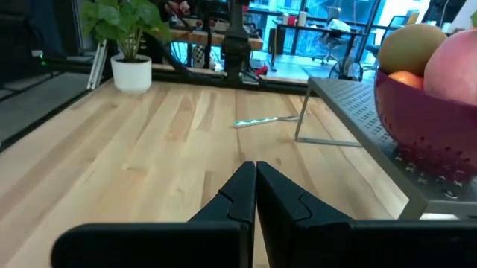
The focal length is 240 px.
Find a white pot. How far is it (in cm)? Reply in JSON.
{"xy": [131, 73], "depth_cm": 58.9}
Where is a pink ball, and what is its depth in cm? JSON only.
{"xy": [451, 67], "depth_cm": 15.9}
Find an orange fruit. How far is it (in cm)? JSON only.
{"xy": [406, 77], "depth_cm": 19.6}
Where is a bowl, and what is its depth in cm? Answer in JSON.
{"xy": [429, 123], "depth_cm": 17.3}
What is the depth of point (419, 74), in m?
0.21
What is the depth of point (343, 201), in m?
0.36
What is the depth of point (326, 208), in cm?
6.4
